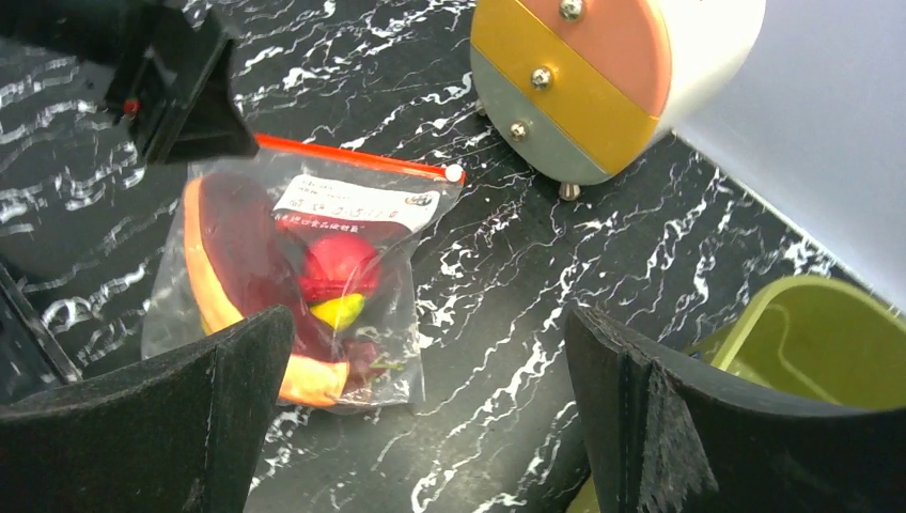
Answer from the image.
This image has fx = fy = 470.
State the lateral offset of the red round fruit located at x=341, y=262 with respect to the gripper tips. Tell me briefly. 8.4 cm left to line up with the red round fruit located at x=341, y=262.
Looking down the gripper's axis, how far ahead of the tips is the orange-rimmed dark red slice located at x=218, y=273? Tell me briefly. 15.6 cm more.
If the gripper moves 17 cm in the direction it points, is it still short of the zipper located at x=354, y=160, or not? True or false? true
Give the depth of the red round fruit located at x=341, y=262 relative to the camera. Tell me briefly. Maybe 39.3 cm.
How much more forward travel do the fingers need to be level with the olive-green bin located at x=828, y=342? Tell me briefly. 10.5 cm along the approach axis.
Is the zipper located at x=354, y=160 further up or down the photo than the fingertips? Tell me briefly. In the photo, the zipper located at x=354, y=160 appears further up.
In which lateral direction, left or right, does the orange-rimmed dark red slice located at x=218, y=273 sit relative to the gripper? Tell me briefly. The orange-rimmed dark red slice located at x=218, y=273? left.
